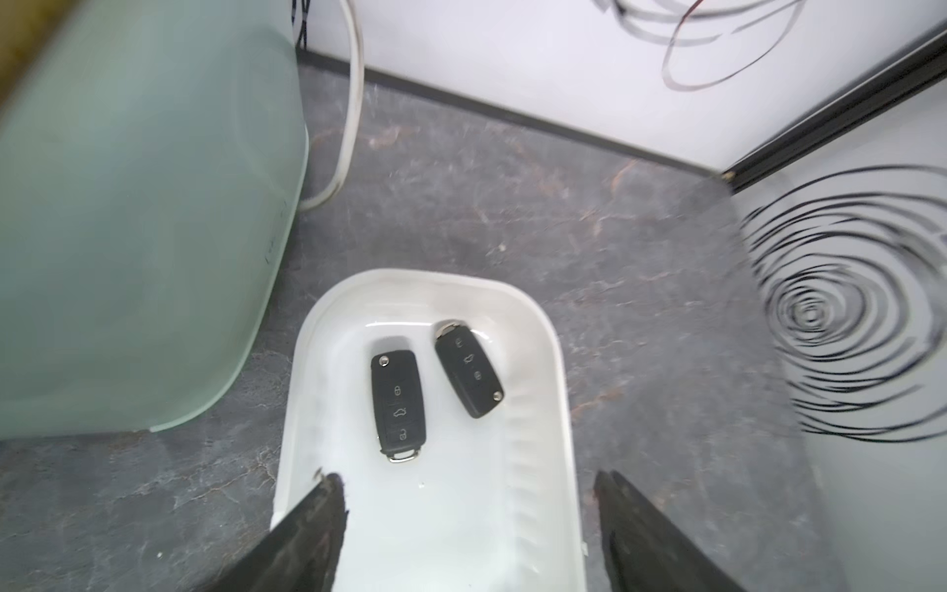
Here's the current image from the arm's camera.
L/R of the storage box at (537, 389) w.r.t. gripper ... right
jaw tips to the storage box at (537, 389) forward along the gripper's pointing direction ... 5.0 inches
